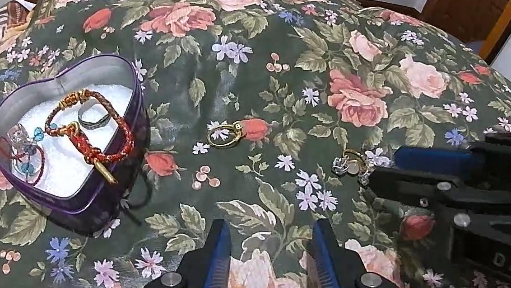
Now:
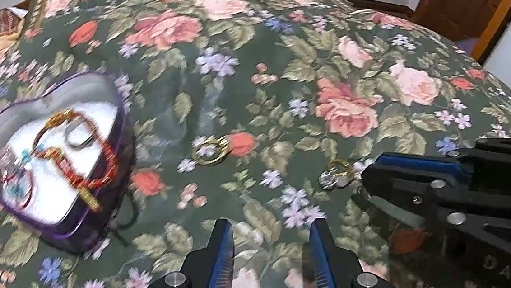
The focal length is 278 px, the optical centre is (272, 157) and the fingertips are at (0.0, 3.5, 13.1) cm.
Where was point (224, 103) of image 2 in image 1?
[238, 90]
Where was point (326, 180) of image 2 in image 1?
[338, 165]
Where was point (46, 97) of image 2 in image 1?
[60, 78]
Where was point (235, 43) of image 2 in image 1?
[249, 32]
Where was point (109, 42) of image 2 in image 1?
[124, 28]
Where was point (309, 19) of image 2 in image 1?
[321, 13]
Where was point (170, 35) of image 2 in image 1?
[185, 23]
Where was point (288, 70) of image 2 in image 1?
[300, 60]
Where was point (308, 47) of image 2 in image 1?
[320, 39]
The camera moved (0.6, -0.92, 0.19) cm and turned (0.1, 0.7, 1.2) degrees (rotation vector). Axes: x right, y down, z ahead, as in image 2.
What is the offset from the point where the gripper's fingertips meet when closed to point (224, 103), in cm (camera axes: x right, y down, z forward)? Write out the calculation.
Same point in image 1: (238, 90)
Lens distortion: too large to triangulate
Estimated depth ≈ 18.4 cm
Right of the camera = (x − centre x) × depth / focal length = (224 − 272) × 18.4 / 278 = -3.2 cm
Down from the camera = (y − centre y) × depth / focal length = (103 − 157) × 18.4 / 278 = -3.6 cm
Offset = (right, down, depth) − fingertips = (-3.2, -3.6, 18.4) − (0.0, 3.5, 13.1) = (-3.2, -7.1, 5.3) cm
Between the fingers? no
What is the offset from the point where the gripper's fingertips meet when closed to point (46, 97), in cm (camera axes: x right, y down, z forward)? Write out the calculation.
Same point in image 1: (60, 78)
Lens distortion: too large to triangulate
Estimated depth ≈ 12.6 cm
Right of the camera ≈ -14.0 cm
Down from the camera ≈ -3.7 cm
Offset = (right, down, depth) − fingertips = (-14.0, -3.7, 12.6) − (0.0, 3.5, 13.1) = (-14.0, -7.2, -0.5) cm
Between the fingers? no
